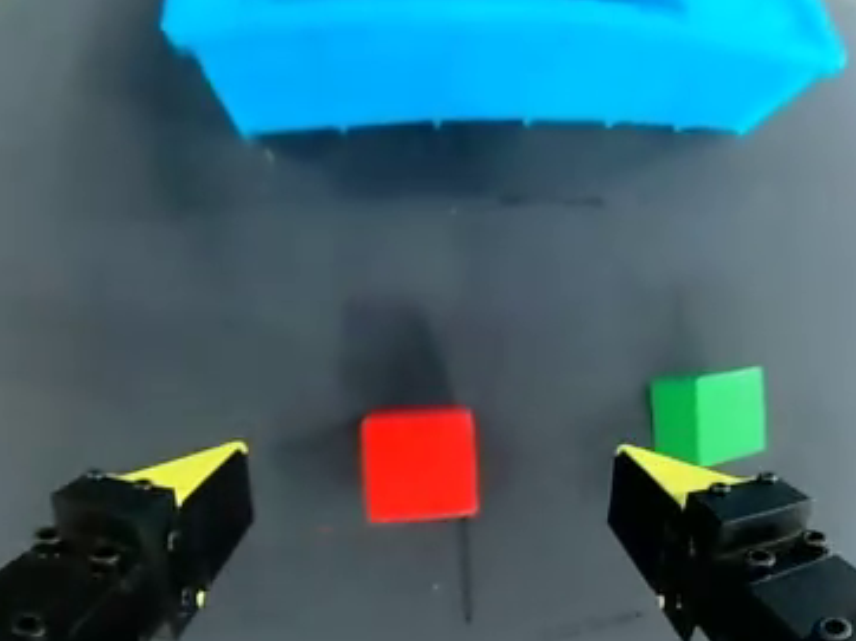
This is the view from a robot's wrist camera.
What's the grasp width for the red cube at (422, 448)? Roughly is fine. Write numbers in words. three centimetres
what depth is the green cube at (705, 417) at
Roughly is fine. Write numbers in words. fourteen centimetres
